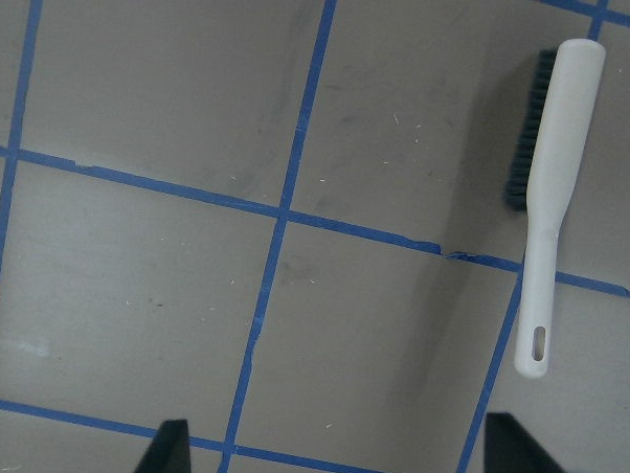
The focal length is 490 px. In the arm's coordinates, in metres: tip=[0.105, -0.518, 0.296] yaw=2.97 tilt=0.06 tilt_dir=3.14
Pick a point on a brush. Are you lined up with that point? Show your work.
Brush: pixel (565, 83)
Where the gripper would land: (294, 284)
Gap right in the image ≈ 0.217 m
Gap up in the image ≈ 0.166 m
Image right, in the arm's axes = (cos(yaw), sin(yaw)) = (cos(2.97), sin(2.97)) = (-0.985, 0.171)
Image up, in the arm's axes = (-sin(yaw), cos(yaw)) = (-0.171, -0.985)
Move = gap right * image right + gap up * image up = 0.217 * (-0.985, 0.171) + 0.166 * (-0.171, -0.985) = (-0.242, -0.126) m
New position = tip + move = (0.105, -0.518) + (-0.242, -0.126) = (-0.137, -0.644) m
Length of the move = sqrt((-0.242)^2 + (-0.126)^2) = 0.273 m
Lined up (within 0.02 m)? 0.273 >= 0.02, so no
